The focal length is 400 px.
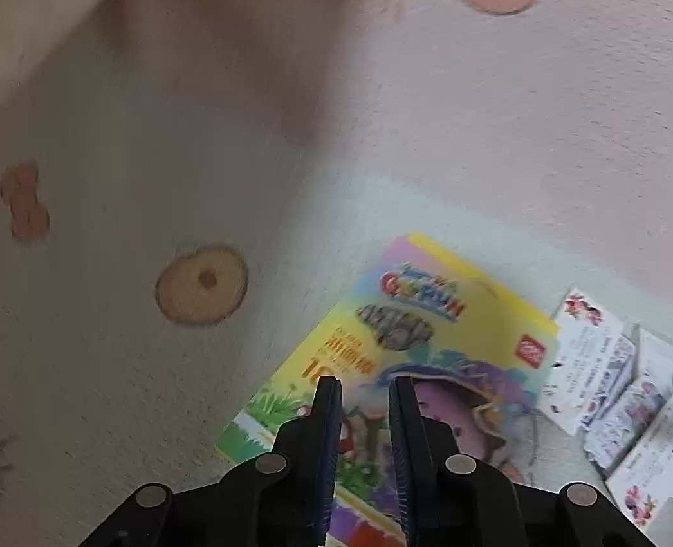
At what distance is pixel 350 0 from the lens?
20.7cm

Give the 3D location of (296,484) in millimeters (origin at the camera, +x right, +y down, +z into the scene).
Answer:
(-9, 45, 75)

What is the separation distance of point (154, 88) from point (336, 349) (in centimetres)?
22.8

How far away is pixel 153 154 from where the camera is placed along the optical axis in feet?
0.781

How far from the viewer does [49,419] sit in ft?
0.489

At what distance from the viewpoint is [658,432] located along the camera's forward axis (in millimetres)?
183

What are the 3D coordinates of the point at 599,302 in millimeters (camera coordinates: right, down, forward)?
(182, 19, 230)

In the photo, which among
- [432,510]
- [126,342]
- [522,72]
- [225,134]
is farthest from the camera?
[225,134]

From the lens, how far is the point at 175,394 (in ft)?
0.564

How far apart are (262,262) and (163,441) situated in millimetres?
110

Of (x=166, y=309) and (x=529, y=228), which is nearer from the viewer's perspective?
(x=166, y=309)

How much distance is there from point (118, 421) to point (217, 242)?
11.3 centimetres

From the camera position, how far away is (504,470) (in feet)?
0.559

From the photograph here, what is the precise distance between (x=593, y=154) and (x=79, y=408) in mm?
355

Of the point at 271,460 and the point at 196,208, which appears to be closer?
the point at 271,460

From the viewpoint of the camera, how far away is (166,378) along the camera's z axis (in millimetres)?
176

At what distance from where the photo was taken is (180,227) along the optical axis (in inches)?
8.71
